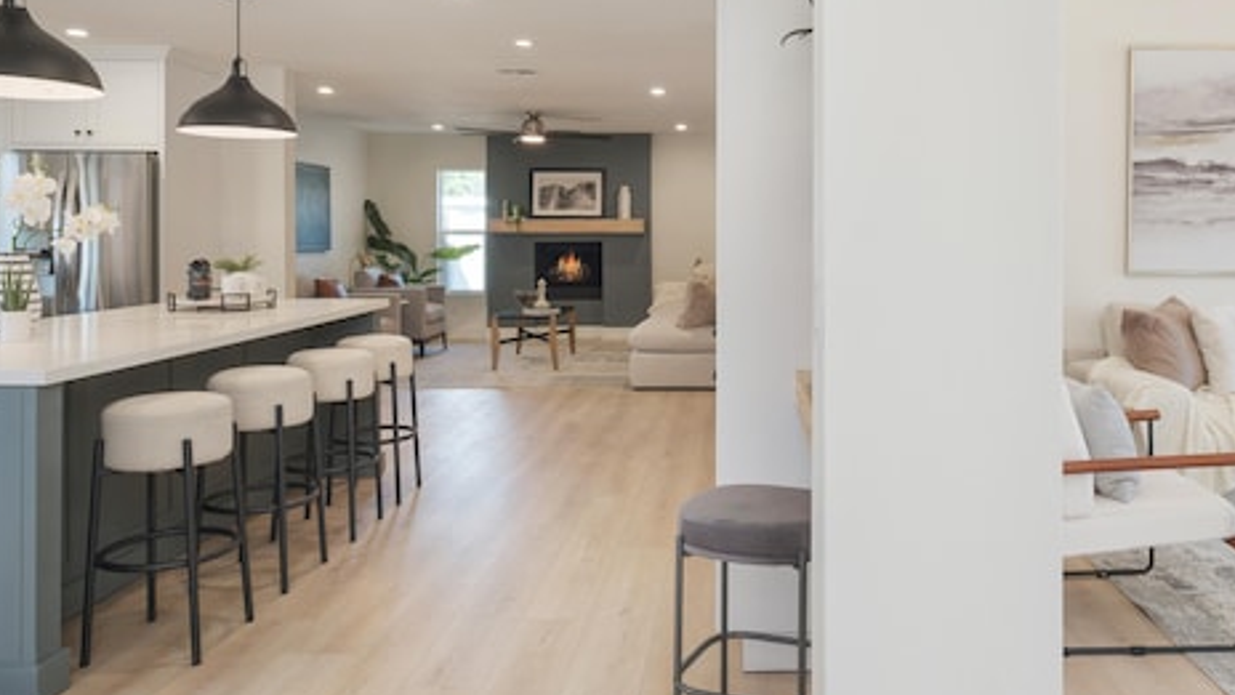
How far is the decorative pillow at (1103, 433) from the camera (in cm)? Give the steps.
Edge pixels: (1093, 385), (1124, 501)
Actual span ≈ 37.3 cm
Span in pixels = √((1124 − 1093)² + (501 − 385)²) = 120 px
Focal length ≈ 950 px
Depth = focal length × actual span ÷ span in pixels = 950 × 37.3 ÷ 120 = 295.3 cm
